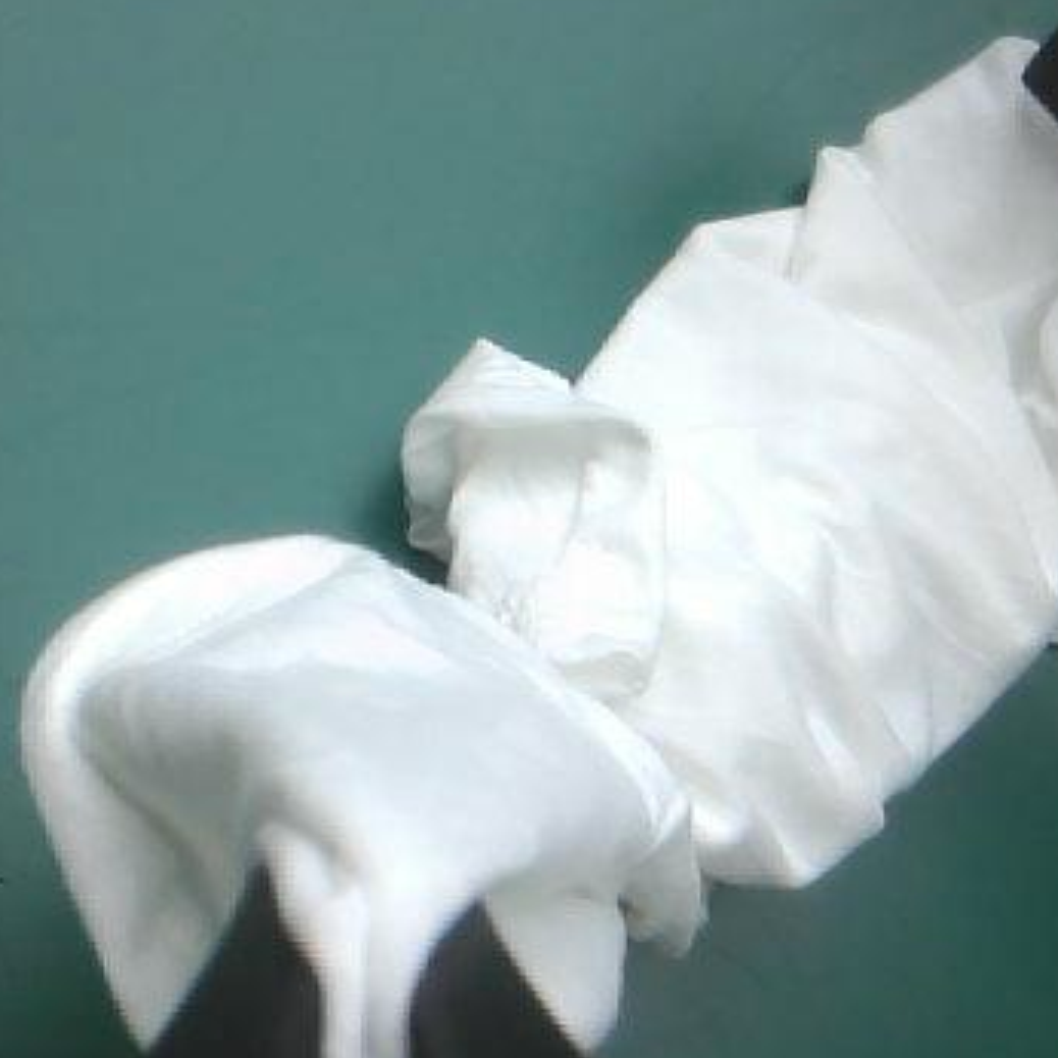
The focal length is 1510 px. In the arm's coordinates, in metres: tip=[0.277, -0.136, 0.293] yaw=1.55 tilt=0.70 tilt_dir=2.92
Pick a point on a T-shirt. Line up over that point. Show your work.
T-shirt: at (830, 527)
Spot straight below the gripper: (202, 1038)
Error right in the image ~ 0.137 m
Error up in the image ~ 0.107 m
Image right, in the arm's axes = (cos(yaw), sin(yaw)) = (cos(1.55), sin(1.55)) = (0.021, 1.000)
Image up, in the arm's axes = (-sin(yaw), cos(yaw)) = (-1.000, 0.021)
Move = error right * image right + error up * image up = 0.137 * (0.021, 1.000) + 0.107 * (-1.000, 0.021) = (-0.104, 0.139) m
Target = tip + move = (0.277, -0.136) + (-0.104, 0.139) = (0.173, 0.003) m
Length of the move = sqrt((-0.104)**2 + 0.139**2) = 0.174 m
Lined up before moving (within 0.02 m)? 0.174 >= 0.02, so no
